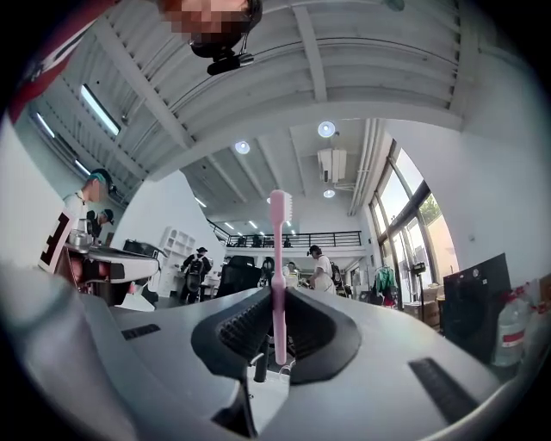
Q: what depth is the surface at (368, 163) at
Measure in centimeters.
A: about 391.3 centimeters
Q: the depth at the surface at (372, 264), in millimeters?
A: about 4669 millimeters
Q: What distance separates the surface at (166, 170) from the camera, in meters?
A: about 1.919 meters
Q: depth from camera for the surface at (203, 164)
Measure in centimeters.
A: about 605.8 centimeters
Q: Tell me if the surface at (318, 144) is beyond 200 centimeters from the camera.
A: yes
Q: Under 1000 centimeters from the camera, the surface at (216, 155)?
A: yes
